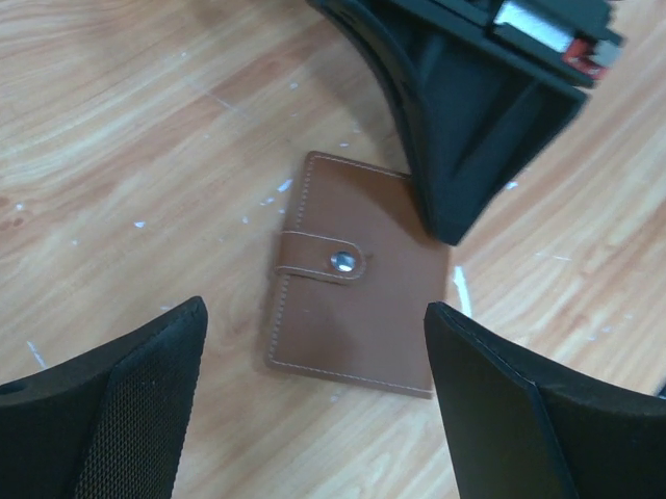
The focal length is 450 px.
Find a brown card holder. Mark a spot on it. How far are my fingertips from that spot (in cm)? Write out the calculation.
Where the fingertips would meet: pixel (315, 310), depth ≈ 14.9 cm
Brown card holder: pixel (348, 309), depth ≈ 20.8 cm
Ahead = object depth - fingertip depth = 20.8 - 14.9 = 5.9 cm
Right of the fingertips ≈ 1.5 cm
Down from the fingertips ≈ 0.7 cm
Distance = √(ahead² + right² + down²) = √(5.9² + 1.5² + 0.7²) = 6.1 cm
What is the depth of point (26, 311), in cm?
18.9
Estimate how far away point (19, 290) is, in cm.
19.0
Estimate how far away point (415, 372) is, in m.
0.209
